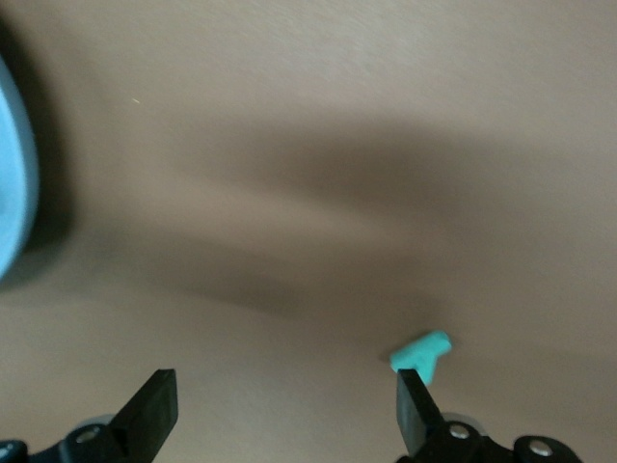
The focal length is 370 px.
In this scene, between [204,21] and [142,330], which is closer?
[204,21]

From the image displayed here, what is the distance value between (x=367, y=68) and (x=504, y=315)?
0.467 ft

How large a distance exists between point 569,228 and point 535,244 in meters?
0.016

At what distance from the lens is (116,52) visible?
17.1cm

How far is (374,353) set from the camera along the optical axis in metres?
0.214

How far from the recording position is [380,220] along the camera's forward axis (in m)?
0.185

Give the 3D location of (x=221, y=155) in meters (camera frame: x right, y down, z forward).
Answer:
(-0.044, -0.039, 0.183)

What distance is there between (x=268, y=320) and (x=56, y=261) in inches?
5.09

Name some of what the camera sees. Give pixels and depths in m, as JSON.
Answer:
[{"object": "blue plate", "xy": [14, 193], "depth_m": 0.188}]

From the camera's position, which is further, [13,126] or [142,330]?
[142,330]

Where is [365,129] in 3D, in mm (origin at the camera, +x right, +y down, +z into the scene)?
(25, -48, 170)

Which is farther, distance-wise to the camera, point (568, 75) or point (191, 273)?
point (191, 273)

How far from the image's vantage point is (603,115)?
15.6 cm

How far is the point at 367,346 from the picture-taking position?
0.213 m

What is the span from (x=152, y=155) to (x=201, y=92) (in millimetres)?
41

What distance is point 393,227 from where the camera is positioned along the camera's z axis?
185 millimetres

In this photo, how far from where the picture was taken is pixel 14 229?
0.591 ft

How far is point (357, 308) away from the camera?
0.671 ft
